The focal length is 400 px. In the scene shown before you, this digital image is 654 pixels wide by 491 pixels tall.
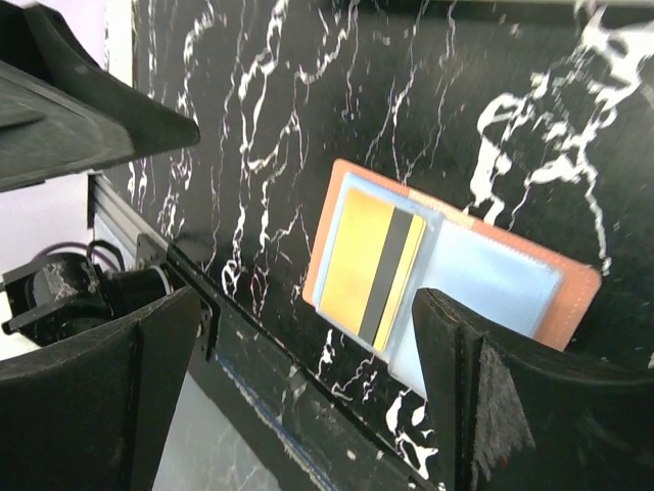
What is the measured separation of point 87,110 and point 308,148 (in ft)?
0.48

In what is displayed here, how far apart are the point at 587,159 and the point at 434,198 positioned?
0.07 metres

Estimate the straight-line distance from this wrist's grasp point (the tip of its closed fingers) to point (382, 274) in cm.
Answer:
9.2

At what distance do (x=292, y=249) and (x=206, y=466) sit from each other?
318 millimetres

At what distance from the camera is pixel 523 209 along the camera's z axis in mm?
184

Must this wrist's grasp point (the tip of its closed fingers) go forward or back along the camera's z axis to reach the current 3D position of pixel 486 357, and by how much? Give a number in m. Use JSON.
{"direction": "back", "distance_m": 0.062}

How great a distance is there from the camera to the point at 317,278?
0.28 meters

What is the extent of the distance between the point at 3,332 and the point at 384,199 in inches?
13.42

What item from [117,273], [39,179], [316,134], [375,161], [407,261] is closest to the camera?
[39,179]

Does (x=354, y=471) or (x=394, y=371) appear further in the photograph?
(x=354, y=471)

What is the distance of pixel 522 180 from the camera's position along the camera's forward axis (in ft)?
0.60

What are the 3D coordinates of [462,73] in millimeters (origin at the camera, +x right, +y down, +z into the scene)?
(67, -87, 197)

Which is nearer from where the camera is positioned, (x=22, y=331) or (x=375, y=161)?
(x=375, y=161)

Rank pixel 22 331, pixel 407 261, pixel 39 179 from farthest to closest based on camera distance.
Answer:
pixel 22 331, pixel 407 261, pixel 39 179

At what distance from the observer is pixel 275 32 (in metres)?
0.29

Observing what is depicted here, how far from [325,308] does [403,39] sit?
16.7 cm

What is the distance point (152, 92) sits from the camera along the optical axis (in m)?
0.45

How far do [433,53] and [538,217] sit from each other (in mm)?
99

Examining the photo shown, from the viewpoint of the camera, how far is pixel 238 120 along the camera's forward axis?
33.8cm

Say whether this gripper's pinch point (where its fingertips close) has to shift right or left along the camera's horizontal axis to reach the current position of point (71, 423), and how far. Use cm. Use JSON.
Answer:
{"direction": "left", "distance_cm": 3.8}

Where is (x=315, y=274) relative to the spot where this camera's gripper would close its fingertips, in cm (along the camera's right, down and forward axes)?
(-0.1, 0.1, 13.1)

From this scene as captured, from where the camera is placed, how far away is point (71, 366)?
0.242 feet

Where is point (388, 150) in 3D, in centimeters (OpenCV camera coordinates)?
(3.5, -5.7, 23.3)

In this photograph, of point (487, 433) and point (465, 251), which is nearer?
point (487, 433)

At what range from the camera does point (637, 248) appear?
0.15 meters

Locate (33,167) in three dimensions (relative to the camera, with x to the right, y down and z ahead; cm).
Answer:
(-12.2, -3.4, 16.4)

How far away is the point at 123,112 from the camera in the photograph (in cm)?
25.0
